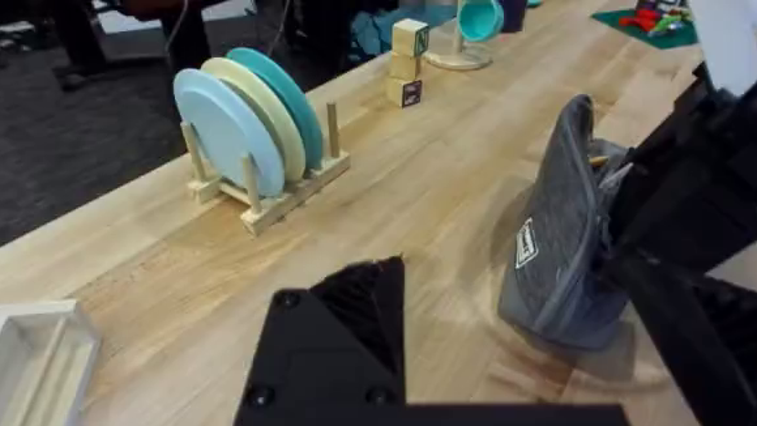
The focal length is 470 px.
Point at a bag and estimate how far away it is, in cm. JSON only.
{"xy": [561, 305], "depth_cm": 29.9}
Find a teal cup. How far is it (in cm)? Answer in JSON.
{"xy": [478, 26], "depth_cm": 62.6}
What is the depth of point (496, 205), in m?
0.440
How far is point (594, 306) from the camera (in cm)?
30.5
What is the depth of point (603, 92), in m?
0.631
